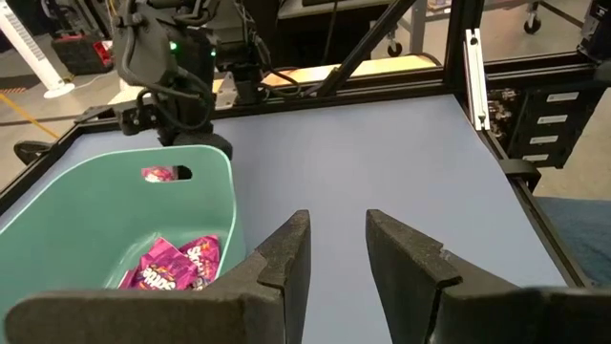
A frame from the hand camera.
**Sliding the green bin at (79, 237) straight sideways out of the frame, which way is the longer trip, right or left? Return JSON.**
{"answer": "right"}

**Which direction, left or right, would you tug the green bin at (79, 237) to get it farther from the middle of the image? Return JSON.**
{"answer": "left"}

